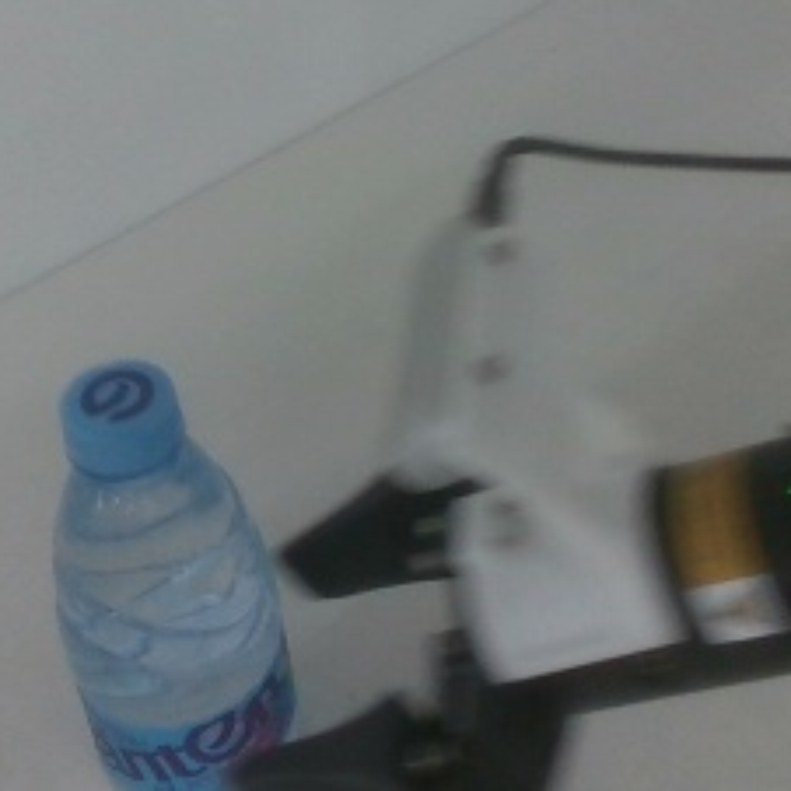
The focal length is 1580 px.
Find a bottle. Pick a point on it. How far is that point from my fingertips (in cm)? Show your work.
Where the fingertips would meet: pixel (358, 693), depth ≈ 11.9 cm
Bottle: pixel (169, 614), depth ≈ 44.0 cm
Forward = object depth - fingertip depth = 44.0 - 11.9 = 32.1 cm
Right of the fingertips ≈ -4.2 cm
Down from the fingertips ≈ 6.1 cm
Total distance = √(forward² + right² + down²) = √(32.1² + (-4.2)² + 6.1²) = 32.9 cm
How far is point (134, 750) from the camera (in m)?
0.47
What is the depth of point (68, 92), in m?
0.69
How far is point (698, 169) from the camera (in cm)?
73.7
